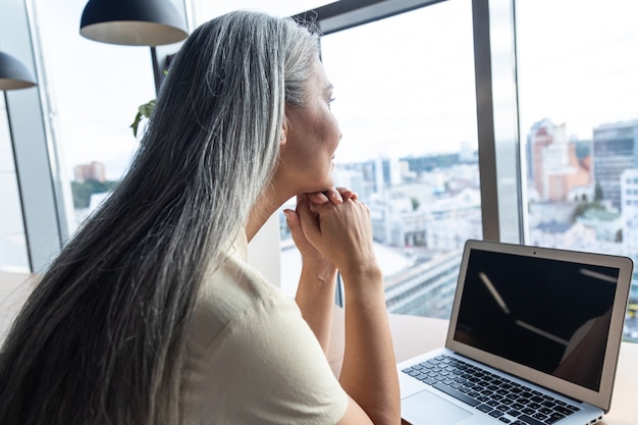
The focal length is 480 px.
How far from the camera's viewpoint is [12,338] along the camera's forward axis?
598 millimetres

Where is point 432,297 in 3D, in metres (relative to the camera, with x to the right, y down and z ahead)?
(0.39, 0.29, 1.67)

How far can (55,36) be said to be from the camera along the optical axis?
117 inches

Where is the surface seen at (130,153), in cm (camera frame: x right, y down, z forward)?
(-31, -10, 78)

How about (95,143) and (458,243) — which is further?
(95,143)

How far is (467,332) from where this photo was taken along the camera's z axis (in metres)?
1.05

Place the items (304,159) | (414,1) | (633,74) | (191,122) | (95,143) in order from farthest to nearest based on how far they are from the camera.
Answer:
(95,143) → (414,1) → (633,74) → (304,159) → (191,122)

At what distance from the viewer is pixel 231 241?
59cm

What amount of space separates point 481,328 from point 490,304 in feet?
0.18

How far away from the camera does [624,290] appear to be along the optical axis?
0.81 m

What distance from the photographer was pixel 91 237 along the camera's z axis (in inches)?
23.7

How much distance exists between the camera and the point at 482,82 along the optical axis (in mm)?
1355

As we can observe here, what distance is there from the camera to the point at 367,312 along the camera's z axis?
756 mm

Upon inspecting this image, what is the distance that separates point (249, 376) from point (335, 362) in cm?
62

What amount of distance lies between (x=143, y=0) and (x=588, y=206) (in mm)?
1364

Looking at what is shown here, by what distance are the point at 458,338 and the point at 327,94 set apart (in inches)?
23.7

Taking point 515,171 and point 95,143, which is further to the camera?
point 95,143

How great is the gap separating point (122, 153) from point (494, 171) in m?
2.19

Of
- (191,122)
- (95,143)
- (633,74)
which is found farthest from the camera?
(95,143)

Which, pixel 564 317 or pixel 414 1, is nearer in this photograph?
pixel 564 317

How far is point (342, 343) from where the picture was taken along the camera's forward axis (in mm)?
1214

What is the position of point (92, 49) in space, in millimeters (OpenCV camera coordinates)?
(-1302, -936, 2775)

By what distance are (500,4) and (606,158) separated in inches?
20.1
